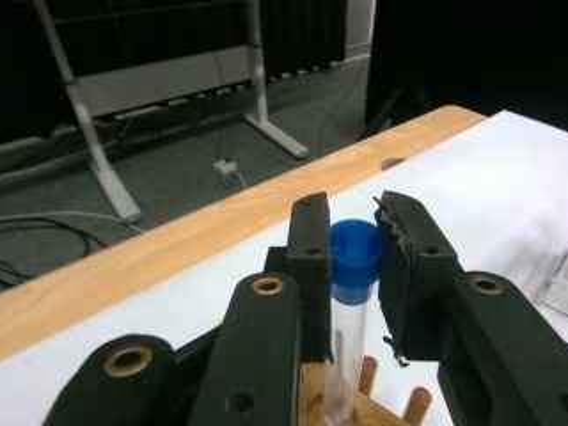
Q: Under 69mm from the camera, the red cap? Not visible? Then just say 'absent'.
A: absent
